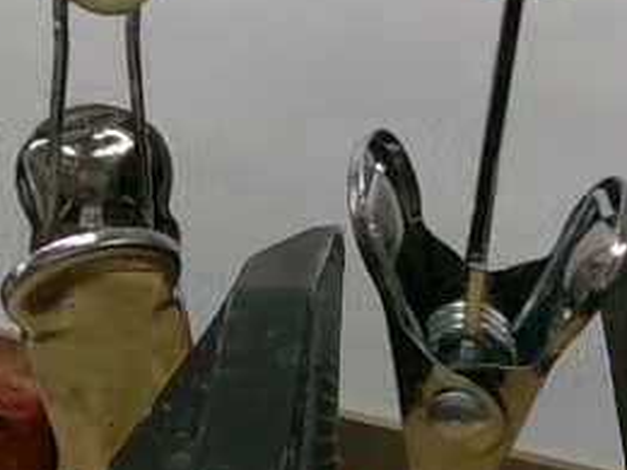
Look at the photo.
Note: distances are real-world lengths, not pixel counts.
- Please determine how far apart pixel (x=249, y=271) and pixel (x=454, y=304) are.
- It comes to 2.1 centimetres.
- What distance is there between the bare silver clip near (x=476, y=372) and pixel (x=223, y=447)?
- 3.6 centimetres or so.
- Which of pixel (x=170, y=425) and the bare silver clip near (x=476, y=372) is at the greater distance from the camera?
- Looks like the bare silver clip near (x=476, y=372).
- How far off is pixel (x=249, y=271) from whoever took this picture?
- Depth: 9.2 centimetres.
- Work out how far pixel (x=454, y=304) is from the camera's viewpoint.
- Estimated at 9.6 centimetres.
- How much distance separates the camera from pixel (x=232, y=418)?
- Somewhere near 7.2 centimetres.
